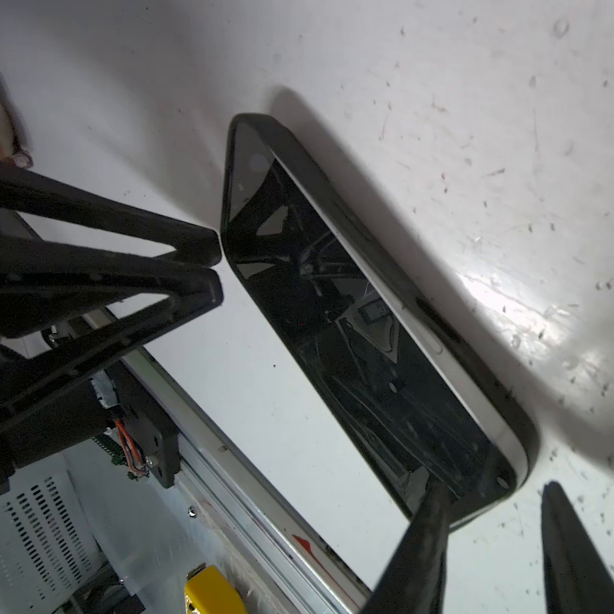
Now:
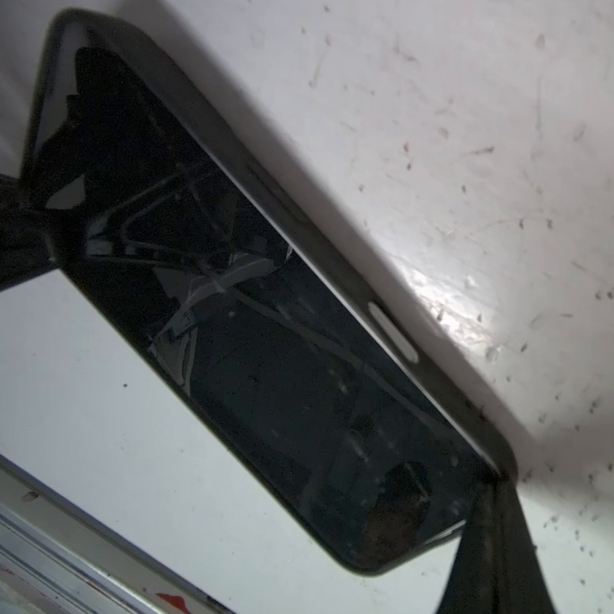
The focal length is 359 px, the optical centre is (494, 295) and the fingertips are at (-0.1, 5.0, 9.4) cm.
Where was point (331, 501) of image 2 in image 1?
[401, 468]
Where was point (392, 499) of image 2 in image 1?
[438, 473]
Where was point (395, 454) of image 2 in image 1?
[433, 434]
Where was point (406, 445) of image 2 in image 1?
[441, 425]
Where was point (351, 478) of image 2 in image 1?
[409, 449]
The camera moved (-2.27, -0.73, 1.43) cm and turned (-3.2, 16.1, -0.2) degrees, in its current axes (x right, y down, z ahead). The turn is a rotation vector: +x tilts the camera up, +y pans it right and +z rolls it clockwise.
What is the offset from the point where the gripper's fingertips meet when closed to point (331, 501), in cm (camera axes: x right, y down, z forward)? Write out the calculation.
In image 1: (401, 468)
Lens distortion: small
Without the rotation = (401, 468) rotated by (3.2, -16.1, 0.2) degrees = (285, 463)
Disparity in x = 285 − 331 = -46 px
Pixels from centre = 285 − 494 = -209 px
Depth = (focal length × move right − pixels from centre × move ahead) / disparity = (359 × (-2.27) − (-209) × 1.43) / (-46) = (-814.93 − (-298.87)) / (-46) = -516.06 / (-46) = 11.2 cm
Right of the camera ≈ -5.1 cm
Down from the camera ≈ 6.0 cm
From the fingertips = (right, down, depth) − fingertips = (-5.1, 6.0, 11.2) − (-0.1, 5.0, 9.4) = (-5.0, 1.0, 1.8) cm
Between the fingers? maybe
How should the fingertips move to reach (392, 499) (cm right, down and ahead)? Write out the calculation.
In image 1: (438, 473)
Lens distortion: small
Without the rotation = (438, 473) rotated by (3.2, -16.1, 0.2) degrees = (329, 463)
Disparity in x = 329 − 392 = -63 px
Pixels from centre = 329 − 494 = -165 px
Depth = (focal length × move right − pixels from centre × move ahead) / disparity = (359 × (-2.27) − (-165) × 1.43) / (-63) = (-814.93 − (-235.95)) / (-63) = -578.98 / (-63) = 9.2 cm
Right of the camera ≈ -2.6 cm
Down from the camera ≈ 4.9 cm
From the fingertips = (right, down, depth) − fingertips = (-2.6, 4.9, 9.2) − (-0.1, 5.0, 9.4) = (-2.5, -0.1, -0.2) cm
Between the fingers? maybe
